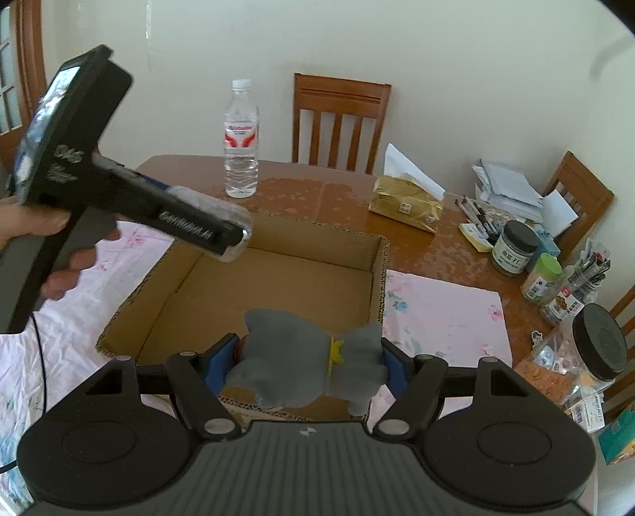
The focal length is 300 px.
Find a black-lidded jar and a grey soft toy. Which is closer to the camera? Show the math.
Black-lidded jar: pixel (514, 248), depth ≈ 40.1 cm
Grey soft toy: pixel (292, 362), depth ≈ 11.5 cm
Depths: 11.5 < 40.1
Answer: grey soft toy
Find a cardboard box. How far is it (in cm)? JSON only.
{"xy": [320, 273], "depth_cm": 39.7}
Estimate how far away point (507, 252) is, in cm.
41.5
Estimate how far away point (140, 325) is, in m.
0.28
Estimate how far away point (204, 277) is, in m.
0.38
